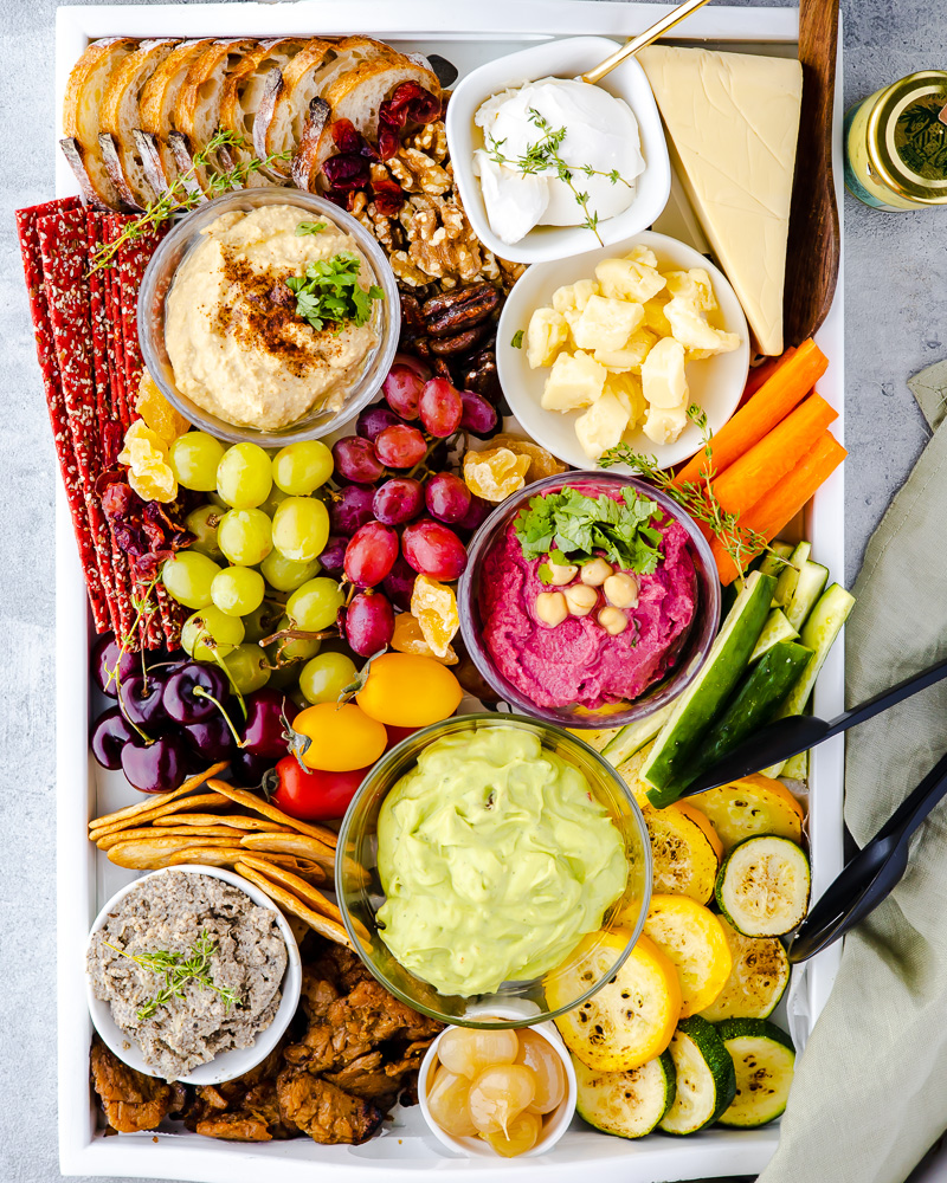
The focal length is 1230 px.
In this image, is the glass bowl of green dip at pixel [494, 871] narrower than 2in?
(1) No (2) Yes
(1)
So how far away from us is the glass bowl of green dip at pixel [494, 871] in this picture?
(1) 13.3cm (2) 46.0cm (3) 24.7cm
(2)
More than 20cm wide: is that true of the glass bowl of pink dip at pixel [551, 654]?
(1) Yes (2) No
(2)
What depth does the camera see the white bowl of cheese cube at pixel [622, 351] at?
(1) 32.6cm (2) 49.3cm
(2)
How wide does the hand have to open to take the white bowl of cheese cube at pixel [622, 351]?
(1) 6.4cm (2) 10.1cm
(2)
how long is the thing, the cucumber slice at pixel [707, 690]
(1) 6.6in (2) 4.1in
(2)
